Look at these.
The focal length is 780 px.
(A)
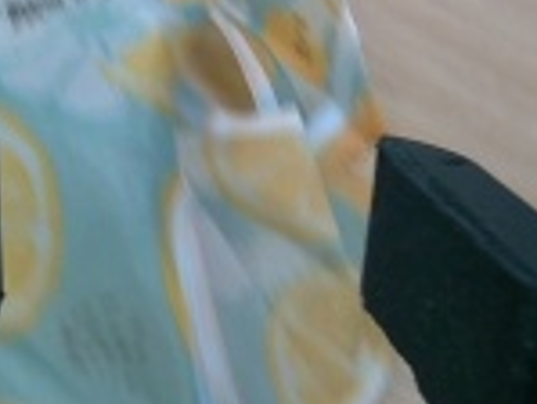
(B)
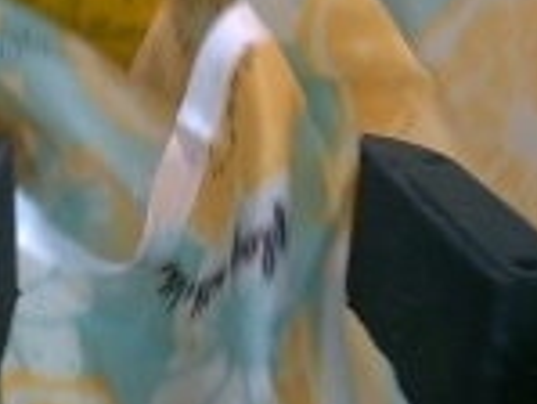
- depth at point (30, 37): 17.0 centimetres.
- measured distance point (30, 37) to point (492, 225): 12.1 centimetres.
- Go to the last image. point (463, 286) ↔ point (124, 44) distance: 12.4 centimetres.
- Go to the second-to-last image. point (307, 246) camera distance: 17.2 centimetres.
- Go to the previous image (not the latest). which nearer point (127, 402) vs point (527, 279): Point (527, 279).
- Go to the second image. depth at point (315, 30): 14.9 centimetres.
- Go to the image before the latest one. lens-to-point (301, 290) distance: 17.2 centimetres.
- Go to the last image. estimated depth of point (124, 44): 18.4 centimetres.
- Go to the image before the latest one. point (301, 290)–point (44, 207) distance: 6.1 centimetres.
